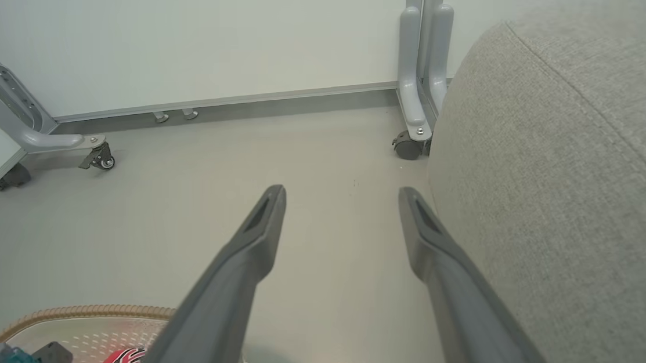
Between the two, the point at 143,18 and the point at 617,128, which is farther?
the point at 143,18

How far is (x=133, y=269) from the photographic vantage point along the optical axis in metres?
0.508

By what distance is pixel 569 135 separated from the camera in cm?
15.4

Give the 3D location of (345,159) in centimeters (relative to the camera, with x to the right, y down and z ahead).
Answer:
(4.8, -4.7, 61.3)

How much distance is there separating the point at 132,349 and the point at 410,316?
35.3 cm

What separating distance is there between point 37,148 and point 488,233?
0.923 meters

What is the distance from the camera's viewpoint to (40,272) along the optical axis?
531 millimetres

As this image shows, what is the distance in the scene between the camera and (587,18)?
0.622ft

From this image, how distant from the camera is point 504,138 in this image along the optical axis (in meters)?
0.198

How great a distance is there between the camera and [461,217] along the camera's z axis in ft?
0.857

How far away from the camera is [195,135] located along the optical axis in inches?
29.47

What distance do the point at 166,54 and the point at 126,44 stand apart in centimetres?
8.6

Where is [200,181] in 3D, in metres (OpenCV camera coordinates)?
(-0.268, -0.001, 0.631)

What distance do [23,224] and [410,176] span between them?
2.768ft

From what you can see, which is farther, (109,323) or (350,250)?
(350,250)

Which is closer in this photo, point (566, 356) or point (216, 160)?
point (566, 356)

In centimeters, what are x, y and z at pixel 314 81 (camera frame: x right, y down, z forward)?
(-2.0, -23.9, 67.0)

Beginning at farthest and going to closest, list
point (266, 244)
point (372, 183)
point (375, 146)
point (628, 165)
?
point (375, 146) > point (372, 183) > point (628, 165) > point (266, 244)

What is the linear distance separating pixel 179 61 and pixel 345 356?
0.671m

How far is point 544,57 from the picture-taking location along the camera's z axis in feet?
0.624

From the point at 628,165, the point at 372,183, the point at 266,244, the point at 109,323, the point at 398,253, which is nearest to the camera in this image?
the point at 266,244

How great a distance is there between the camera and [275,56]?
0.627 meters

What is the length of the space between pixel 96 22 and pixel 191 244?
51.0 cm
